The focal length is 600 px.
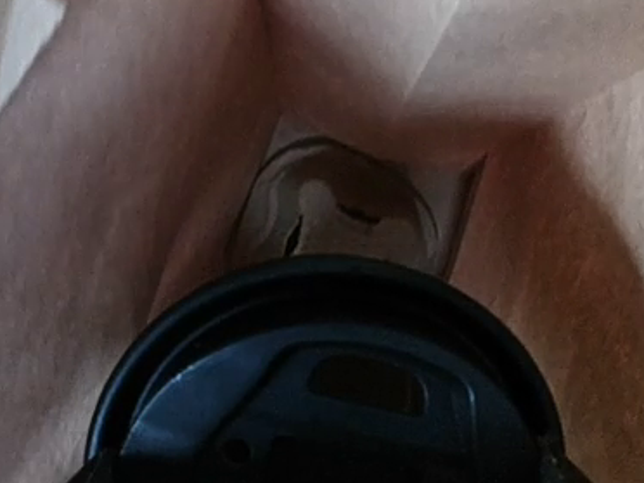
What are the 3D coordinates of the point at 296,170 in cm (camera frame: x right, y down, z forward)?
(-1.4, -3.8, 32.0)

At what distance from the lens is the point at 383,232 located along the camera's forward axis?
0.32 m

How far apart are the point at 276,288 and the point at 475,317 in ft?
0.11

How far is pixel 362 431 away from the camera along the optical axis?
89 mm

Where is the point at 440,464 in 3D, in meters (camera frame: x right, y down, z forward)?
(0.018, 0.034, 0.087)

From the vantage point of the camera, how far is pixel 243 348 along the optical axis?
0.09 metres

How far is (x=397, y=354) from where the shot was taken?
0.09 metres

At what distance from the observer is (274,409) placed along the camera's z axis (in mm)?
89

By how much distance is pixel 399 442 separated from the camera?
88 millimetres

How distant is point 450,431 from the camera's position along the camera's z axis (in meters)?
0.09

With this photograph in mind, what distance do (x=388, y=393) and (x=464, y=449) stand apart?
0.049 ft

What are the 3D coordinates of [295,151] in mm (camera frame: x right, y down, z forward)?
(-15, -49, 321)

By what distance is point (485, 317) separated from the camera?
0.318 feet

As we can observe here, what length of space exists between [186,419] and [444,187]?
0.26m

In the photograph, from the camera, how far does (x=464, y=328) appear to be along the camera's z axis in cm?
9.7
